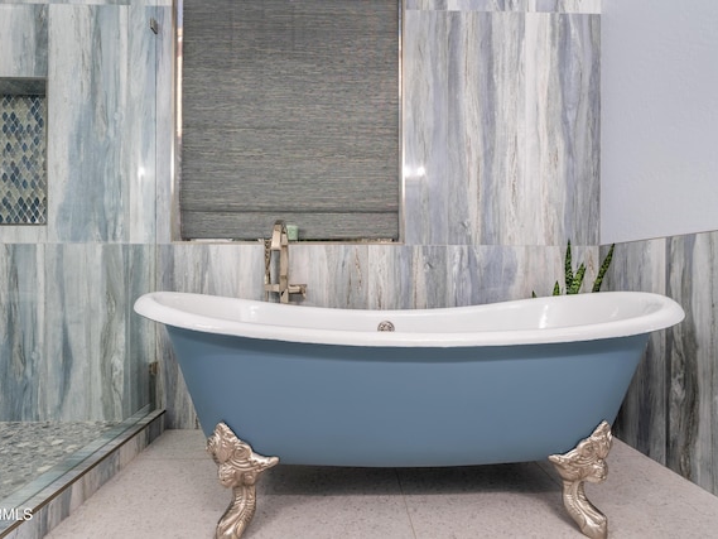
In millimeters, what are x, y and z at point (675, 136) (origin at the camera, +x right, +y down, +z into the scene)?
(1046, -438, 1557)

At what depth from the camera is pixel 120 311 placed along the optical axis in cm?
167

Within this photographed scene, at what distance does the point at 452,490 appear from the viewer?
137 cm

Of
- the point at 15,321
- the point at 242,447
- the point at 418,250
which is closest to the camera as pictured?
the point at 242,447

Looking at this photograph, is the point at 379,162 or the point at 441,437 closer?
the point at 441,437

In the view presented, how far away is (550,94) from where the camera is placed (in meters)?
2.01

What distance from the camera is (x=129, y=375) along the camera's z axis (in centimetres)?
171

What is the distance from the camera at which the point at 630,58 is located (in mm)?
1811

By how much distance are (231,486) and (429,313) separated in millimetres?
884

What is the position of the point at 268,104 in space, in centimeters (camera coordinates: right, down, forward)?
(-39, -70, 194)

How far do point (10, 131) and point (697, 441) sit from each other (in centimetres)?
250

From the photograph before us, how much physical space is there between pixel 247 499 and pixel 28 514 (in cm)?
50

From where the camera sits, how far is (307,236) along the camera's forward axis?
6.46 feet

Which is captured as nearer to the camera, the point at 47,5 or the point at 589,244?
the point at 47,5

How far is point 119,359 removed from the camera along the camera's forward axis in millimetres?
1677

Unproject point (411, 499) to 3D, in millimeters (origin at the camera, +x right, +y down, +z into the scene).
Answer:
(150, 654, 1319)

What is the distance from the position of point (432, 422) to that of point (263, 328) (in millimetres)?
471

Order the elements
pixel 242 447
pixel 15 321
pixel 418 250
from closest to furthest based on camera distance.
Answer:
pixel 242 447
pixel 15 321
pixel 418 250

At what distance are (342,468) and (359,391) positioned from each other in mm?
560

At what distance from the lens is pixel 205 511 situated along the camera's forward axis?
1236 millimetres

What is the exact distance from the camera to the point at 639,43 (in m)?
1.76

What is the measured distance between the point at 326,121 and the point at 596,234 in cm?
126

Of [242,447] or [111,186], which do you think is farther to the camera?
[111,186]
